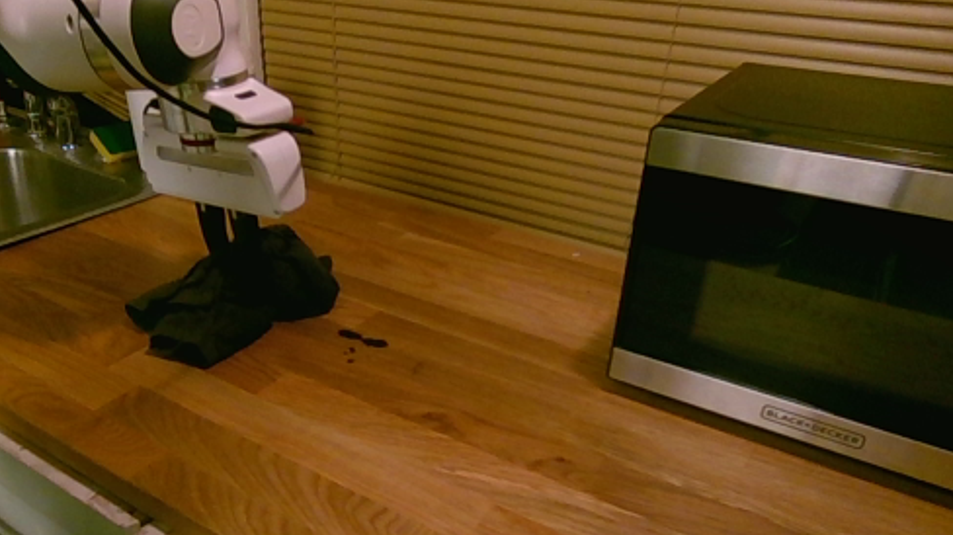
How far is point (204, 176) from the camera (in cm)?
75.2
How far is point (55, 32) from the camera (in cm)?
59.0
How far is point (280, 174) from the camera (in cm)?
68.9
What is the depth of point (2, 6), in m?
0.589
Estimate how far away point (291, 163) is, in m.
0.698
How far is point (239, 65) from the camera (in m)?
0.695
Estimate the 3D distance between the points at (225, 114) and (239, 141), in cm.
2.6
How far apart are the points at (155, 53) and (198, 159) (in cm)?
17.1
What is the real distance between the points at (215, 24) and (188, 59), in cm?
4.9
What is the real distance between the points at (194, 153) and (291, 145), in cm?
11.3
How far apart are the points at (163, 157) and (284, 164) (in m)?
0.167
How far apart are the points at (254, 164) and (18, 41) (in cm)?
20.8
